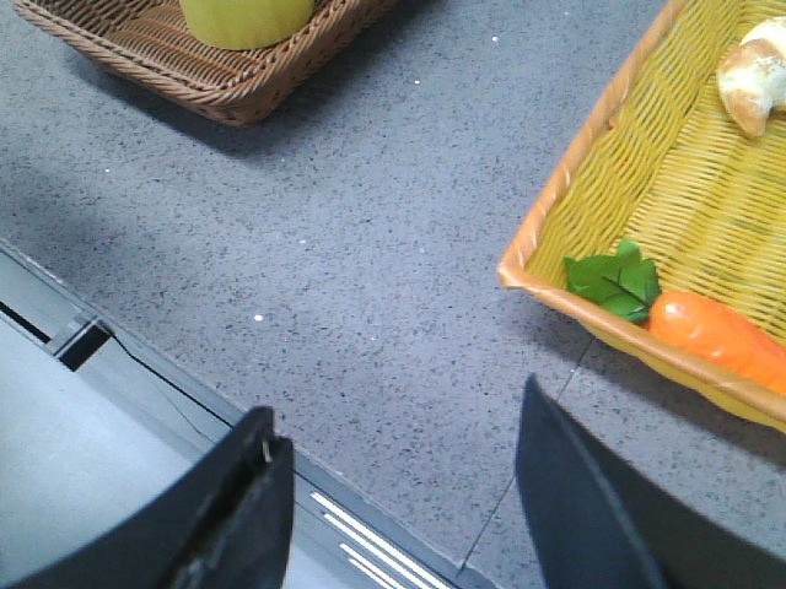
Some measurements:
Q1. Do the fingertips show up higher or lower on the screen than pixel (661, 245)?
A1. lower

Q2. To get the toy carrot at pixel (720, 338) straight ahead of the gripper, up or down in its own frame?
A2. down

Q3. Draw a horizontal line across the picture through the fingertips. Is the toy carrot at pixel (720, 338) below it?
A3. no

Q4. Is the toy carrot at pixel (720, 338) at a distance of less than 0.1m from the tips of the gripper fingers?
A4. no

